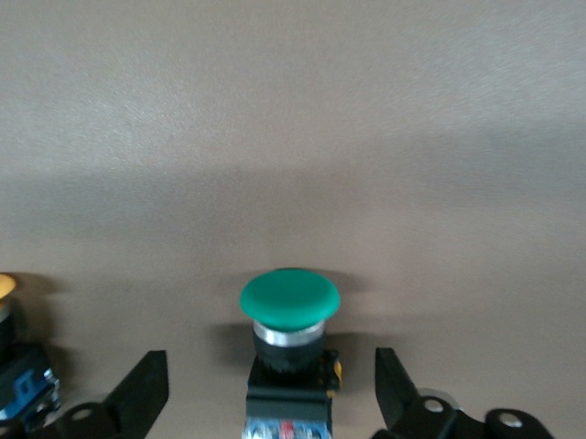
tool tip to the green button seen at (287,299), distance please
Roughly is fine. 5 cm.
